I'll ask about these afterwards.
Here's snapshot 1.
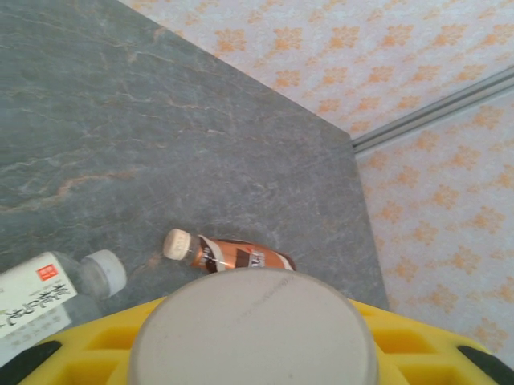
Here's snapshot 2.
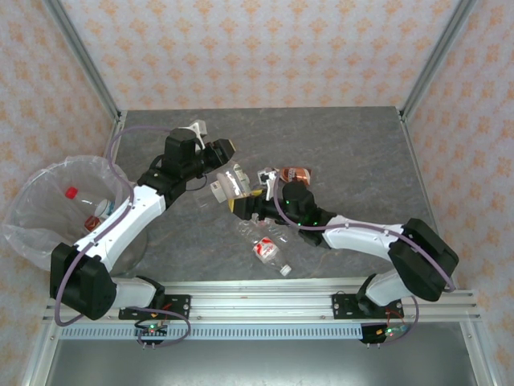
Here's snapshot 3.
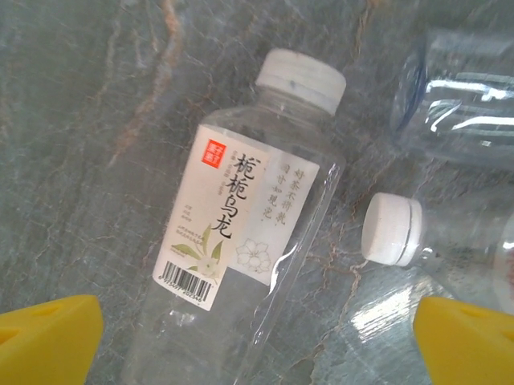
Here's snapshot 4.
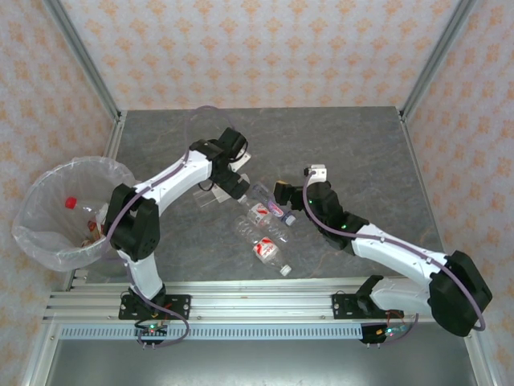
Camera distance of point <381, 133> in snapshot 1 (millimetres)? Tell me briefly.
810 millimetres or so.
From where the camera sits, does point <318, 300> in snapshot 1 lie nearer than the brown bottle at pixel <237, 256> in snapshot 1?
Yes
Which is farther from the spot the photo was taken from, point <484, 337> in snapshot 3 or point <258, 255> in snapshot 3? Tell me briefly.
It would be point <258, 255> in snapshot 3.
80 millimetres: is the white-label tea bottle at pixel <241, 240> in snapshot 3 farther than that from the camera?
Yes
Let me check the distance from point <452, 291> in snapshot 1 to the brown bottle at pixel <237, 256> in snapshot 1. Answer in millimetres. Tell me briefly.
approx 542 millimetres
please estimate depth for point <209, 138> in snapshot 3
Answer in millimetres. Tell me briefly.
It's 141 millimetres away.
